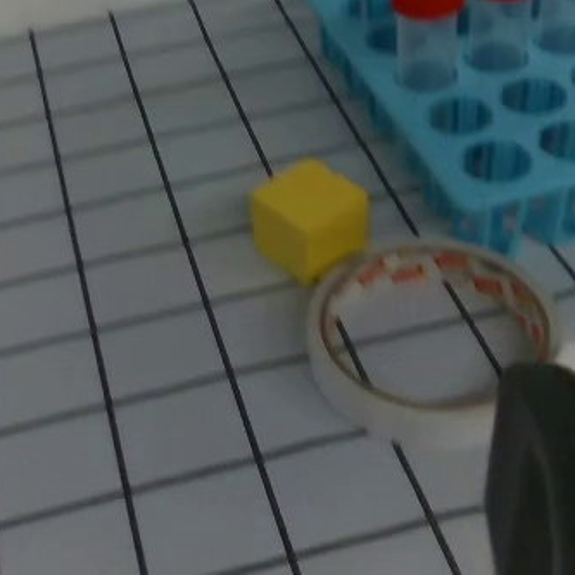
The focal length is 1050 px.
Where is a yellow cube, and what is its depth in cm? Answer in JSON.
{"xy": [311, 216], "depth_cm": 44.0}
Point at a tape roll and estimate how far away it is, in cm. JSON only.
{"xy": [387, 415], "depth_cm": 38.5}
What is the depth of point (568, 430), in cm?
9.5
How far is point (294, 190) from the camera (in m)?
0.45
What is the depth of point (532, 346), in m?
0.42
